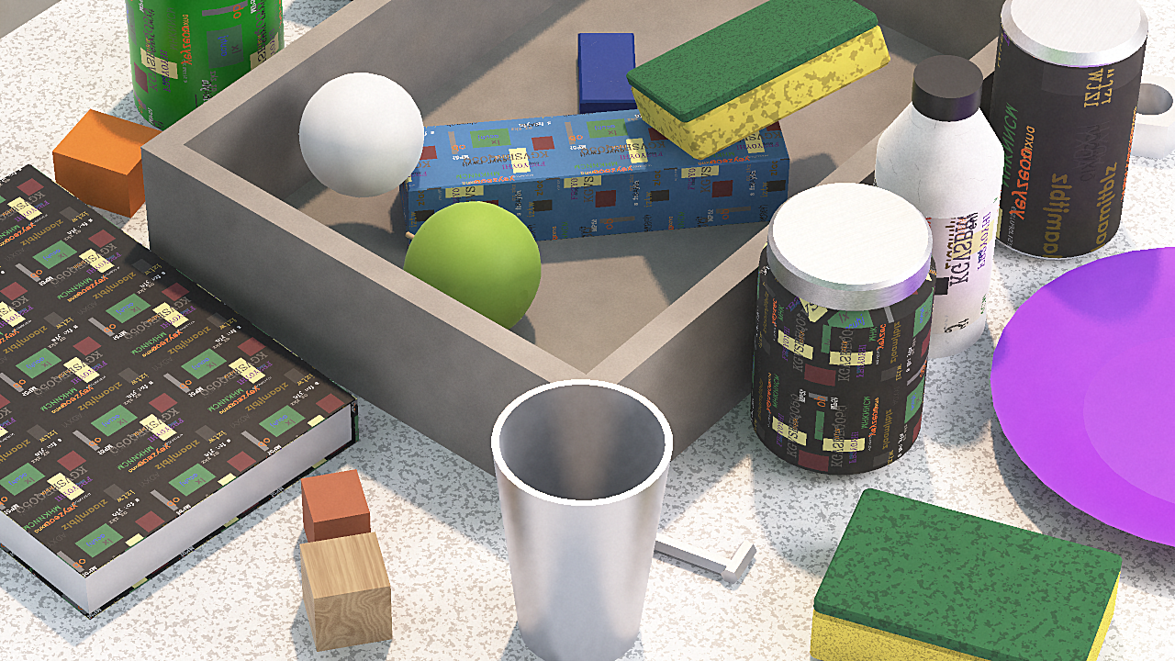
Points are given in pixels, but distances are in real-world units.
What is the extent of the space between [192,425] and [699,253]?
26.5 centimetres

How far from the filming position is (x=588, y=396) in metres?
1.489

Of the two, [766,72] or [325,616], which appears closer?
[325,616]

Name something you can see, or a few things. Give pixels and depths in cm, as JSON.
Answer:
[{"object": "ball", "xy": [362, 135], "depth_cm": 164.3}, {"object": "cup", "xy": [580, 543], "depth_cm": 145.2}]

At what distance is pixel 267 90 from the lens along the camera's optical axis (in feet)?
5.498

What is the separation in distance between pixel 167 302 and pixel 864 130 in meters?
0.357

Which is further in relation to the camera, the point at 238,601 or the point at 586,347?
the point at 586,347

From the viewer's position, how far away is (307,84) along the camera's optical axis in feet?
5.574

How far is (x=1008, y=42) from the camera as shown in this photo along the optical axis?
1.641 m

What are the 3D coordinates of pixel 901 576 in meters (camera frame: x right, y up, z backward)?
(0.129, -0.101, -1.507)

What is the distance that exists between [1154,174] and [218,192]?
0.454m

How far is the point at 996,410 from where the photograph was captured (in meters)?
1.601

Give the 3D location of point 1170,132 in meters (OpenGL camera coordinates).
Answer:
(0.278, 0.094, -1.754)

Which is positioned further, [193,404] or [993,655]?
[193,404]

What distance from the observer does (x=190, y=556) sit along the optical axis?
155.8 cm

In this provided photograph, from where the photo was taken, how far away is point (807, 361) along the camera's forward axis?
1.552m

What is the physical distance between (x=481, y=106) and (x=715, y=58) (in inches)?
5.83

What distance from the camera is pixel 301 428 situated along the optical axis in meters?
1.579
